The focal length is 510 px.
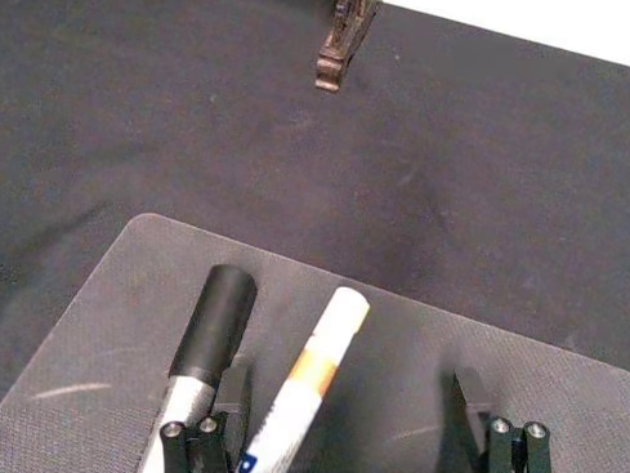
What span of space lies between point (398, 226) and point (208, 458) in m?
0.137

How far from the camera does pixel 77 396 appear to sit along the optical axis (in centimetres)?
18.5

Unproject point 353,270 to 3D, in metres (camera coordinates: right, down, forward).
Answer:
(0.017, 0.014, 0.220)

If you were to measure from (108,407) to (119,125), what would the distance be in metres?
0.145

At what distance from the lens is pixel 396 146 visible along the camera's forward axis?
0.857 ft

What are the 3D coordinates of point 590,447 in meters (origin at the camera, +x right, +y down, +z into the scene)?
(0.100, 0.077, 0.182)

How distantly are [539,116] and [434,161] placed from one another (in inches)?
2.86

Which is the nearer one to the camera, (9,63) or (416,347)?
(416,347)

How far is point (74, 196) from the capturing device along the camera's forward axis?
0.236 meters

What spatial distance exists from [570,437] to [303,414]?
0.323ft

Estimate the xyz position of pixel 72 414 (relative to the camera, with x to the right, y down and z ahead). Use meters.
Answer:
(-0.085, 0.063, 0.181)

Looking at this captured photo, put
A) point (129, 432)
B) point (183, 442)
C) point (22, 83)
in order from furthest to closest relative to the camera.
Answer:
point (22, 83) → point (129, 432) → point (183, 442)

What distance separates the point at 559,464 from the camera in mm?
179

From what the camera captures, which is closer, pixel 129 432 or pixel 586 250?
pixel 129 432

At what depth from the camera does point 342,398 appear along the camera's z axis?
0.619ft

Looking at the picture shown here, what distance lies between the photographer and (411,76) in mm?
292

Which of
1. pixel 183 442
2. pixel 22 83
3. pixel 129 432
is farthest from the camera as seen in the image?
pixel 22 83

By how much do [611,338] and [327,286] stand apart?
4.72 inches

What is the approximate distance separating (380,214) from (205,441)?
133 millimetres

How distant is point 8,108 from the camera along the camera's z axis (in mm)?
266

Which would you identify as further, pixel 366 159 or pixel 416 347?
pixel 366 159

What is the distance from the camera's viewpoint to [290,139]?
10.27 inches

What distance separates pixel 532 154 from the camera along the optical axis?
26.2cm
